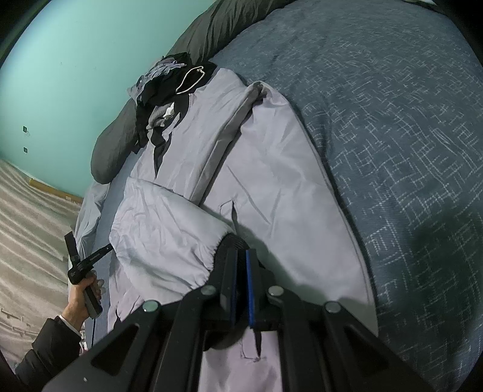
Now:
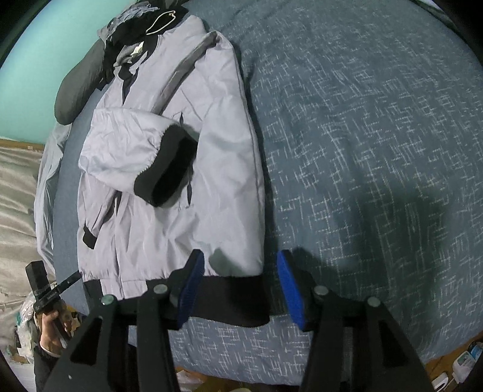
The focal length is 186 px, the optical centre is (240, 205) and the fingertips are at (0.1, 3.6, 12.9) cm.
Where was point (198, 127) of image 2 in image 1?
[262, 232]
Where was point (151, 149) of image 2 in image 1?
[199, 267]
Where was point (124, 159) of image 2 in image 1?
[158, 258]
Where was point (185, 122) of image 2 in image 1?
[240, 220]
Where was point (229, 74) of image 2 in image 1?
[297, 145]
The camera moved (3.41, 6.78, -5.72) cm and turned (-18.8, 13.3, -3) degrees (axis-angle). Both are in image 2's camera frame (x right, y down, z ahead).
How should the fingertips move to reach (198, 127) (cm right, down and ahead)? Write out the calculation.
Same point in image 1: (262, 232)
Lens distortion: too large to triangulate
Depth by eye: about 20.6 cm
Right of the camera: about -5.1 cm
Down from the camera: about -9.4 cm
Offset = (right, down, depth) - fingertips = (-5.1, -9.4, 20.6) - (0.1, 3.6, 12.9) = (-5.2, -13.0, 7.7) cm
If I closed now, would that point be between the fingertips? no
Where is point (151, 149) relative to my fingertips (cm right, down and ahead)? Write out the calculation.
Same point in image 1: (199, 267)
Lens distortion: too large to triangulate
Depth by eye: about 21.3 cm
Right of the camera: about -11.5 cm
Down from the camera: about -7.2 cm
Offset = (right, down, depth) - fingertips = (-11.5, -7.2, 21.3) - (0.1, 3.6, 12.9) = (-11.6, -10.8, 8.4) cm
If I closed now, would that point be between the fingertips? no
